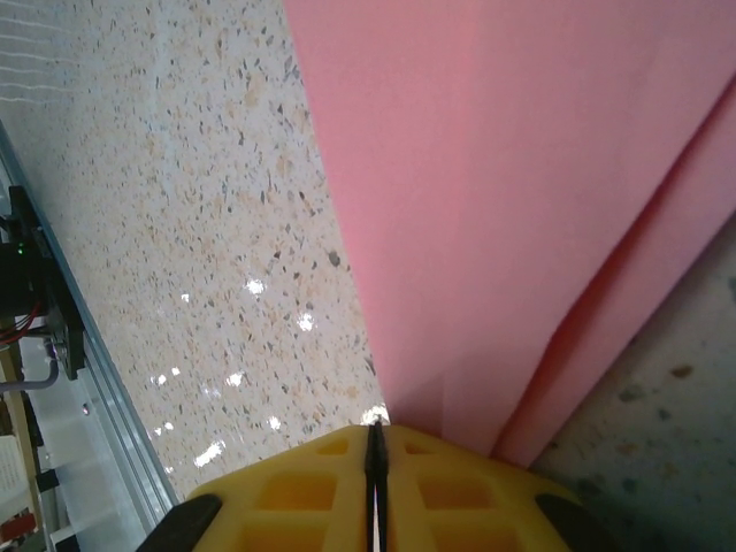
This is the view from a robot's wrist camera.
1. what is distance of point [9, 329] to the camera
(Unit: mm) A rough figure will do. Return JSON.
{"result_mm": 360}
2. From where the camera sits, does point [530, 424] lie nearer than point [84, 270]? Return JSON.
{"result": true}
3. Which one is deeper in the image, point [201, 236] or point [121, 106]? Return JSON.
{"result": "point [121, 106]"}
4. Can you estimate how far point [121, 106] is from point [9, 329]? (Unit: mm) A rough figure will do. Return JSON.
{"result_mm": 282}
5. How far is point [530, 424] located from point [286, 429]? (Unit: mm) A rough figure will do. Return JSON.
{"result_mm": 81}
